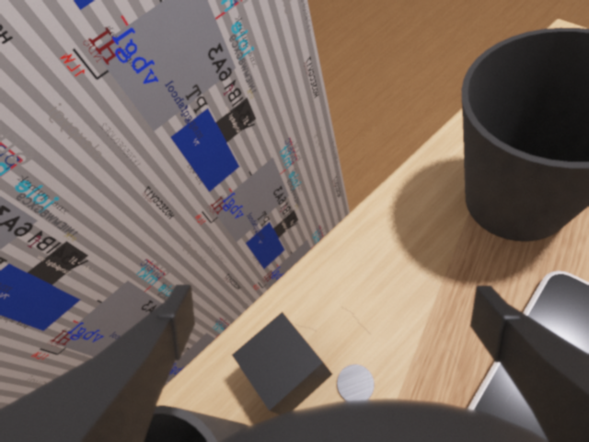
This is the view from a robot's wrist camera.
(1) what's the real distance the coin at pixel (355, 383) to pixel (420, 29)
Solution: around 68.5 inches
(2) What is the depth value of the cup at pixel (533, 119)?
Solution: around 9.6 inches
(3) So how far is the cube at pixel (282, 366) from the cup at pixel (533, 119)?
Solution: around 8.1 inches
